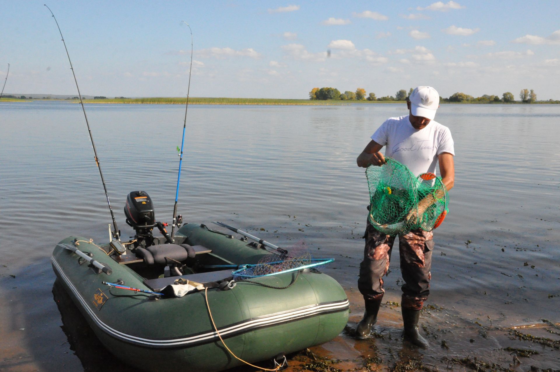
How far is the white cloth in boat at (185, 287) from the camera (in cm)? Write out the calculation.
Edge pixels: (165, 296), (202, 284)
Physical size ≈ 29.2 cm
Apparent size = √((202 − 165)² + (296 − 284)²) = 39 px
Focal length ≈ 500 px
Depth = focal length × physical size / apparent size = 500 × 29.2 / 39 = 374.4 cm
